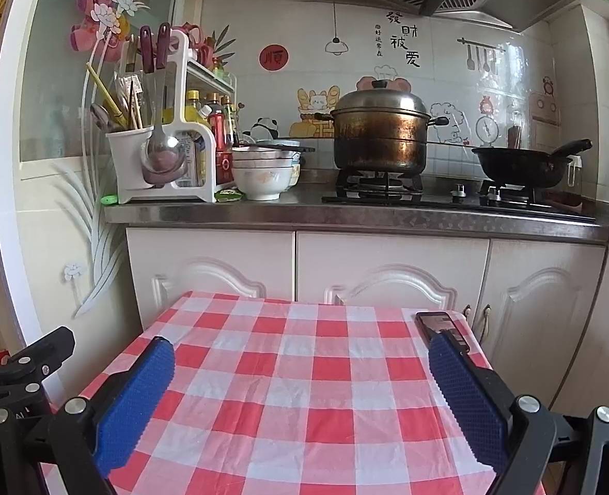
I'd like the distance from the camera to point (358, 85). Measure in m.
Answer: 0.992 meters.
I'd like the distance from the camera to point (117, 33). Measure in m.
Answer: 0.571 meters.
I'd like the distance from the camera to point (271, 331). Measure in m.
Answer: 0.530 meters.
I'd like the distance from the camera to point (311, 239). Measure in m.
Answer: 0.619 meters.
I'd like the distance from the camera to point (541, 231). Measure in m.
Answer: 0.540 meters.
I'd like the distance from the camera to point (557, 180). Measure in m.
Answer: 0.645 meters.
